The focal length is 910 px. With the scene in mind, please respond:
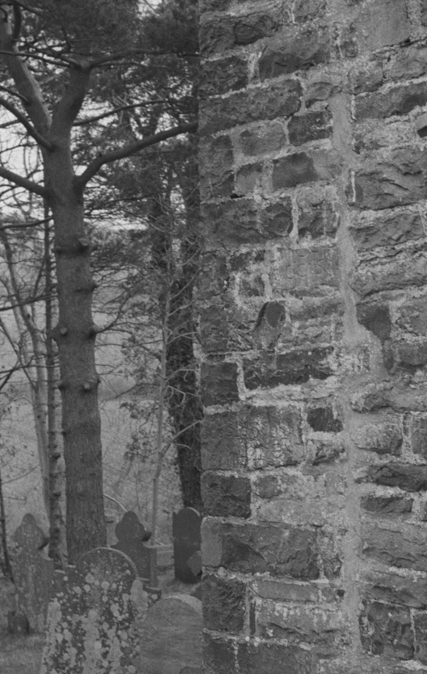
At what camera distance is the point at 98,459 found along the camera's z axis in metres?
9.48

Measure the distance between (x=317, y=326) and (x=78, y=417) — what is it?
251 inches

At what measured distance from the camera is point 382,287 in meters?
3.15

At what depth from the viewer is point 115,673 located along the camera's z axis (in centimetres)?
560

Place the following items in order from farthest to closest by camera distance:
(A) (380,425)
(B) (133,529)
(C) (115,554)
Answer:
(B) (133,529)
(C) (115,554)
(A) (380,425)

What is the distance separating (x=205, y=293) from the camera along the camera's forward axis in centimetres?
357

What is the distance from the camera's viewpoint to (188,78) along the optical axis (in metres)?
9.08

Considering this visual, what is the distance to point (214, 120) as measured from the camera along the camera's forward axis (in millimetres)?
3587

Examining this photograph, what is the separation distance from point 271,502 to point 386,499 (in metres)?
0.47

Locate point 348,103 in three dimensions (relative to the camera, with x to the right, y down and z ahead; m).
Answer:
(0.48, -0.83, 3.25)

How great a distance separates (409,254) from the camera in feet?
10.2

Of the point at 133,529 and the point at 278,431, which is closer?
the point at 278,431

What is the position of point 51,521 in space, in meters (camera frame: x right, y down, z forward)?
(-2.18, 2.48, 12.22)

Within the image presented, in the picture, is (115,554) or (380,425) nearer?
(380,425)

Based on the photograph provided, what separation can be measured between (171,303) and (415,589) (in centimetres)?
1105

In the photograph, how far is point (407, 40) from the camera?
312 cm

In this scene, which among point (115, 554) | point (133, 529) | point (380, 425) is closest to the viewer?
point (380, 425)

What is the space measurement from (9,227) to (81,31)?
3.53m

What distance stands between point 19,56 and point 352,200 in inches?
268

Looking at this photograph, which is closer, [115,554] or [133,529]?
[115,554]

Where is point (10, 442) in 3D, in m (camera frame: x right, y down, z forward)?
(-5.39, 2.80, 24.29)

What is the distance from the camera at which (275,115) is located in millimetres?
3432

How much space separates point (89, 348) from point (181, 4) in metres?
3.46
